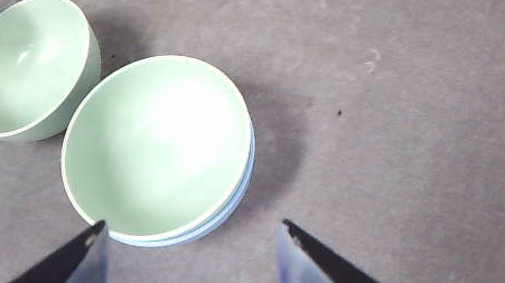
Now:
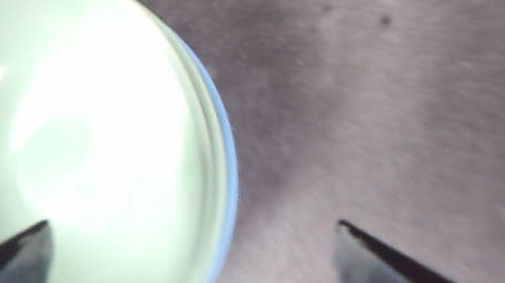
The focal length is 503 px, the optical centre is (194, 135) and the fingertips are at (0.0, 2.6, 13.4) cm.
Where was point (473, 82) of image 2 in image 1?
[381, 145]
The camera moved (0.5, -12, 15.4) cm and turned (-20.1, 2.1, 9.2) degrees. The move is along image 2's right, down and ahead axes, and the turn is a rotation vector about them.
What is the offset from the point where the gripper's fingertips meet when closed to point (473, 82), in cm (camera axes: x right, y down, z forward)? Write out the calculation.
Match in image 1: (381, 145)
Lens distortion: small
With the camera's turn undone = (381, 145) rotated by (20.1, -2.1, -9.2) degrees = (356, -67)
Shift in y = -67 - 82 = -149 px
Pixels from centre = -67 - 135 = -202 px
Depth = (focal length * move down - pixels from centre * move ahead) / shift = (503 * (-12) - (-202) * 15.4) / (-149) = (-6036 - (-3110.8)) / (-149) = -2925.2 / (-149) = 19.6 cm
Right of the camera = (x - centre x) * depth / focal length = (473 - 194) * 19.6 / 503 = 10.9 cm
Down from the camera = (y - centre y) * depth / focal length = (82 - 135) * 19.6 / 503 = -2.1 cm
Offset = (right, down, depth) - fingertips = (10.9, -2.1, 19.6) - (0.0, 2.6, 13.4) = (10.9, -4.7, 6.2) cm
Is that point where the fingertips would close? no
